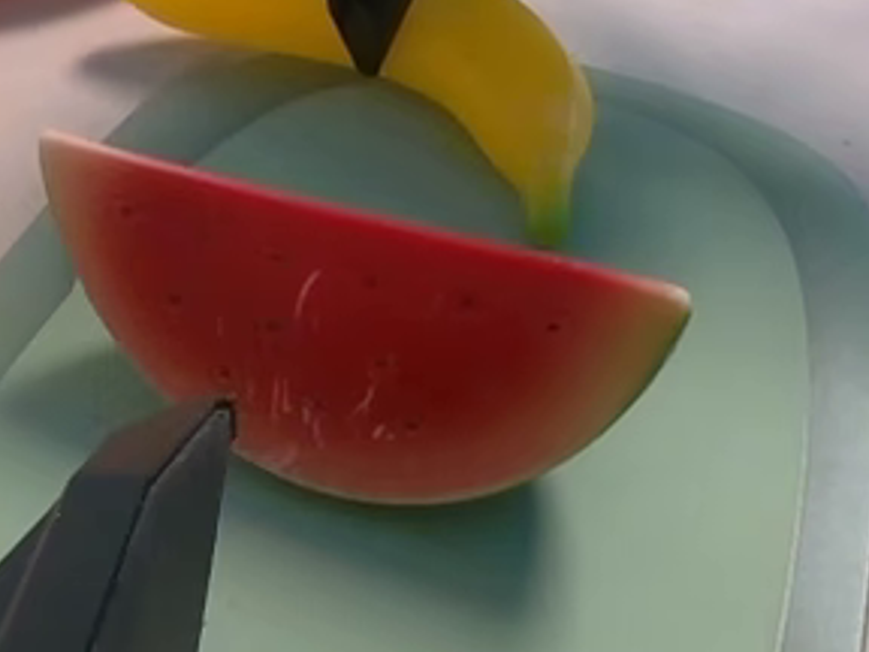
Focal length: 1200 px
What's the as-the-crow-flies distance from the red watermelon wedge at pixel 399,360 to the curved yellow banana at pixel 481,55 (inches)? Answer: 5.5 in.
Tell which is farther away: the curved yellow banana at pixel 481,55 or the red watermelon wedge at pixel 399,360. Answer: The curved yellow banana.
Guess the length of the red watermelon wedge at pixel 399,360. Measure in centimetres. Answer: 10.7 cm.
